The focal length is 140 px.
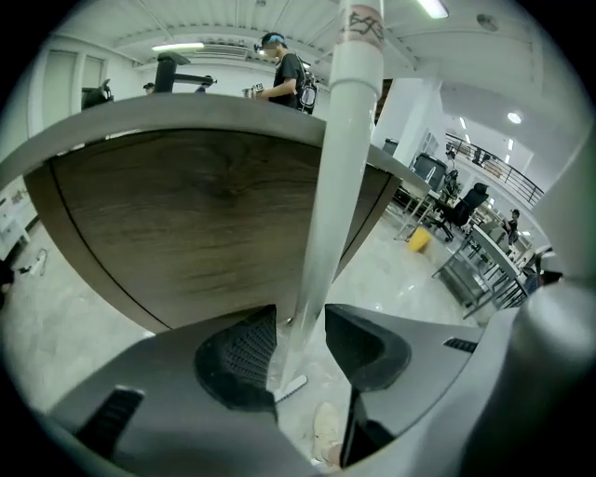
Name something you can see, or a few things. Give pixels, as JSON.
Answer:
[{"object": "handle", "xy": [334, 196]}]

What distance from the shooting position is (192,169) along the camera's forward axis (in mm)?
76

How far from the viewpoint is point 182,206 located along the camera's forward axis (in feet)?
0.29

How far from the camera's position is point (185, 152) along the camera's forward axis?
0.07 m

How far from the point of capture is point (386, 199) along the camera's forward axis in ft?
0.75

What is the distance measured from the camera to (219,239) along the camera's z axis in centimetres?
12.7

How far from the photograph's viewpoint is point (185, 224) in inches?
3.93

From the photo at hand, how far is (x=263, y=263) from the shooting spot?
0.602 feet

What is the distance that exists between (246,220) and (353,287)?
3.276 ft

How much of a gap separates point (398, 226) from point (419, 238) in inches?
22.91

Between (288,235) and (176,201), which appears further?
(288,235)

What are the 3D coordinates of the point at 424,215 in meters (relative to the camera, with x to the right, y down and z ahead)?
(1.827, -0.306, 1.647)

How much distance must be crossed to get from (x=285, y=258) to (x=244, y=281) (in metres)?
0.07

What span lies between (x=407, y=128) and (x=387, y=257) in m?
2.01

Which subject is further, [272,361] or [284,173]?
[272,361]

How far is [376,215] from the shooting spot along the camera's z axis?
0.819ft

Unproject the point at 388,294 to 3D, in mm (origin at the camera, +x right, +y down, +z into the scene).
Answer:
(709, 460, 957)
